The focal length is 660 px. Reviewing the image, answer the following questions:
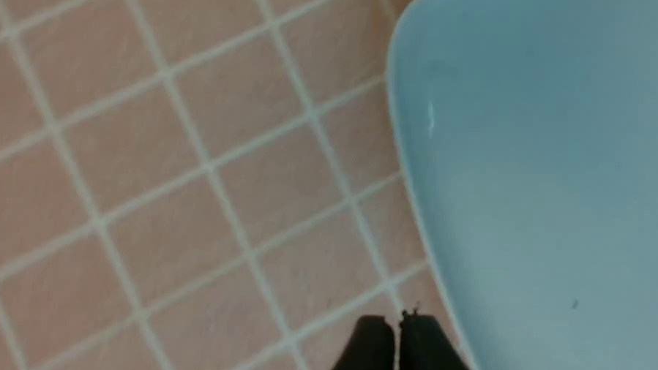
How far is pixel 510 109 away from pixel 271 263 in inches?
4.89

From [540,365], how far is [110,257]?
0.189 m

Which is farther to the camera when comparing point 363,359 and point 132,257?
point 132,257

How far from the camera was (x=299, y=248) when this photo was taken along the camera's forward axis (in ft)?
0.934

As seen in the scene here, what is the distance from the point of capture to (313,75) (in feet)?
0.944

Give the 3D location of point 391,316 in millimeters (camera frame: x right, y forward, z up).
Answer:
(27, 287, -58)

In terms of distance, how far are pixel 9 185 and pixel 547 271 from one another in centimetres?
22.7

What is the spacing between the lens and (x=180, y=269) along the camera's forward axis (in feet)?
0.922

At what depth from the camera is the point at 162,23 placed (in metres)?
0.284

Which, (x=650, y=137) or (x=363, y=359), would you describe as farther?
(x=650, y=137)

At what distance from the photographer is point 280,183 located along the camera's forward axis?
0.285 m

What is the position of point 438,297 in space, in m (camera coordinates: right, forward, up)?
(0.048, 0.288, -0.050)

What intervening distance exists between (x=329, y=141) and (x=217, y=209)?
0.056 meters

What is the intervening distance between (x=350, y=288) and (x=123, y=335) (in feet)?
0.311

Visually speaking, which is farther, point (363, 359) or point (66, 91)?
point (66, 91)

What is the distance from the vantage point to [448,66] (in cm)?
28.2

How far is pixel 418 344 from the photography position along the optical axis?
101 millimetres

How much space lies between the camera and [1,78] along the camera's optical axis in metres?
0.278

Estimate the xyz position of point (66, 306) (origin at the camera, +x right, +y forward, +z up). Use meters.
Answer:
(-0.105, 0.277, -0.049)

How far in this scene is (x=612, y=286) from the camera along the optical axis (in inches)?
11.41

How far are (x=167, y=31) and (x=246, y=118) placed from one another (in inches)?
1.89
